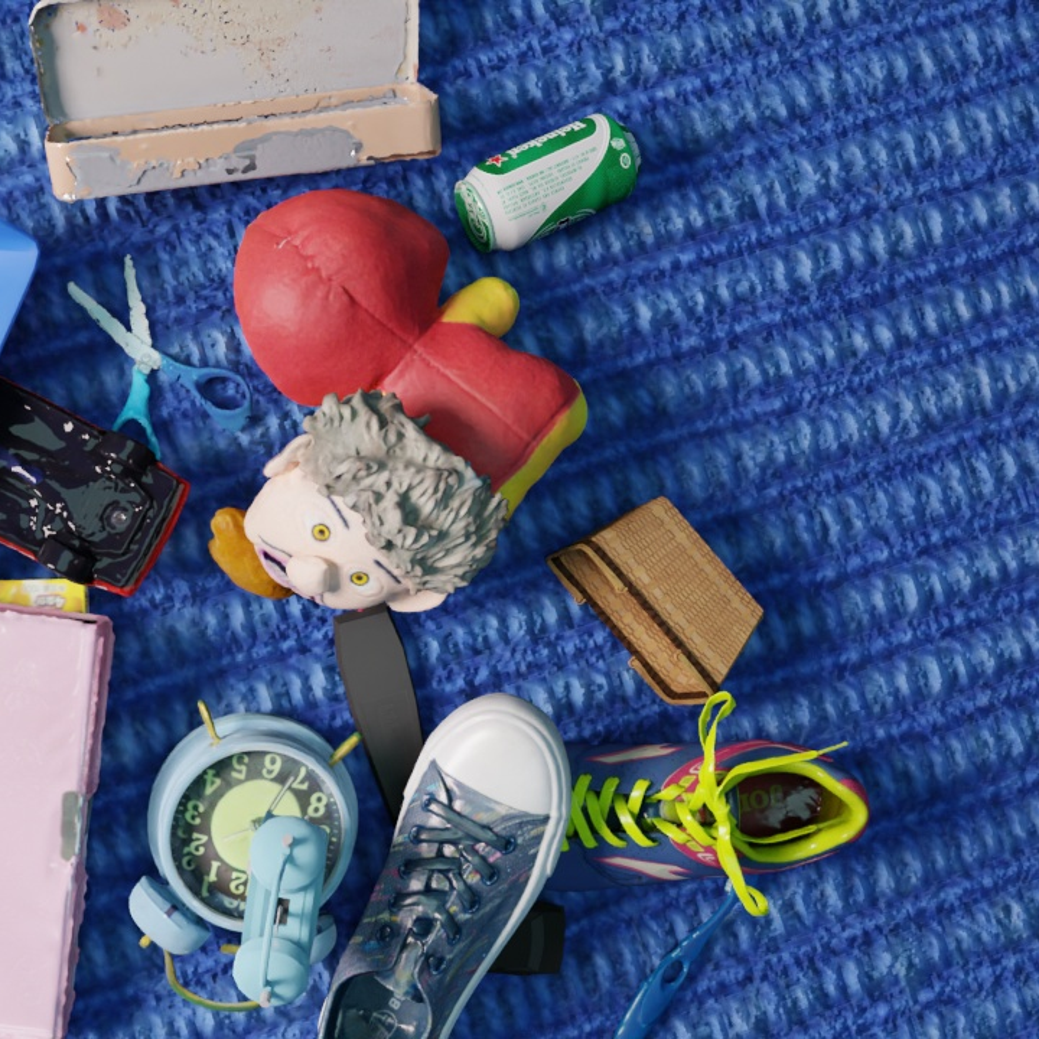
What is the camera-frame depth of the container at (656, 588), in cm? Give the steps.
Edge pixels: (587, 537), (719, 689)
True size across the view ≈ 11.4 cm
Size in the image = √((719 − 587)² + (689 − 537)²) = 201 px
Focal length ≈ 1320 px
Distance = focal length × true size / size in the image = 1320 × 11.4 / 201 = 74.9 cm
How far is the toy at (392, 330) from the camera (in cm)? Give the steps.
Edge pixels: (238, 249), (586, 421)
True size across the view ≈ 21.3 cm
Size in the image = √((586 − 238)² + (421 − 249)²) = 388 px
Distance = focal length × true size / size in the image = 1320 × 21.3 / 388 = 72.5 cm
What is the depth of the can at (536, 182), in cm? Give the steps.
Edge pixels: (461, 221), (638, 145)
True size across the view ≈ 11.1 cm
Size in the image = √((638 − 461)² + (221 − 145)²) = 193 px
Distance = focal length × true size / size in the image = 1320 × 11.1 / 193 = 75.9 cm
